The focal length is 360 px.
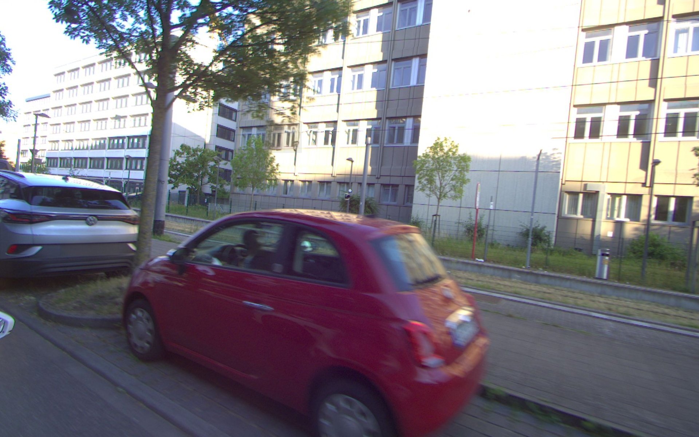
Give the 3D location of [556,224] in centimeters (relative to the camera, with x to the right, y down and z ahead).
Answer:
(1184, -21, 2072)

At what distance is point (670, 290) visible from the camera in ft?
42.4

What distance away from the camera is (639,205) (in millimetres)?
21034

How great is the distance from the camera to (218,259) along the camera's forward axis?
10.3 feet

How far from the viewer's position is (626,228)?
21.1 metres

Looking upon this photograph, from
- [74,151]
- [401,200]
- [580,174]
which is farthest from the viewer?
[74,151]

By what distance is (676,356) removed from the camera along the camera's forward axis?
4789mm

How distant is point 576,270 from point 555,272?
905 mm

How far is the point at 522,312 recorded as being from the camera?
20.9 ft

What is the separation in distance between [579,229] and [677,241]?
5124 millimetres

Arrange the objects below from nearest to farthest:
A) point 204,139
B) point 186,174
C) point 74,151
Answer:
point 186,174 → point 204,139 → point 74,151

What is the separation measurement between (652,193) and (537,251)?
9.65 metres

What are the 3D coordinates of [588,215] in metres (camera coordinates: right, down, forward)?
(14.81, -0.74, 22.45)

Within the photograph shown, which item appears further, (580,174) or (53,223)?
(580,174)

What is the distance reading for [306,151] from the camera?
1337 inches

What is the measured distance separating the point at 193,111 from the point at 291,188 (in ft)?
94.4

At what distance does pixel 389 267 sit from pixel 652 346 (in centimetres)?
512

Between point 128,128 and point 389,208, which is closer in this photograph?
point 389,208

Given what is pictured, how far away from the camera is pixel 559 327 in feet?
18.5

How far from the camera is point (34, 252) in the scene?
4.62 meters

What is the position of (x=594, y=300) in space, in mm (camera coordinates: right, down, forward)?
(7258, 2070, 10705)

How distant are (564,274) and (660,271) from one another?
421 cm

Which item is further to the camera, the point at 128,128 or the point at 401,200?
the point at 128,128
